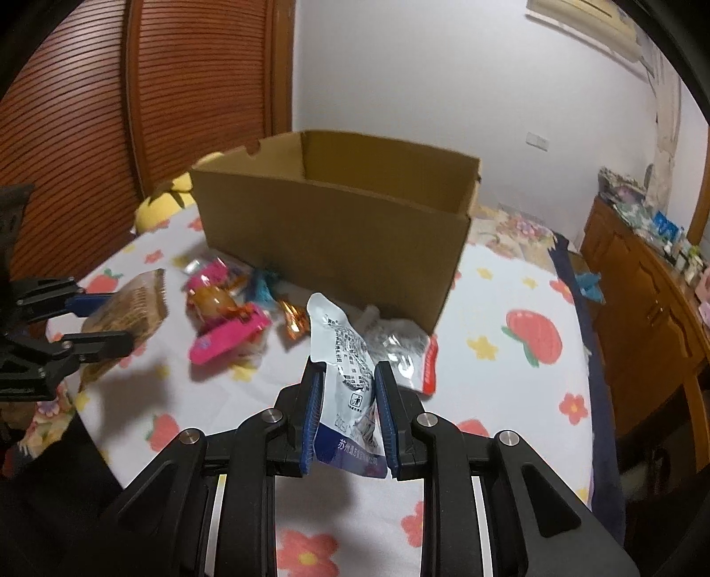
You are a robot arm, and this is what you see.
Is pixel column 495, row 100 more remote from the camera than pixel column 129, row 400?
Yes
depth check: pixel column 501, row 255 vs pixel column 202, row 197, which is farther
pixel column 501, row 255
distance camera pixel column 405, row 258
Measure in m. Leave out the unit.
0.201
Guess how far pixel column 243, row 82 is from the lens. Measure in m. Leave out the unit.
0.844
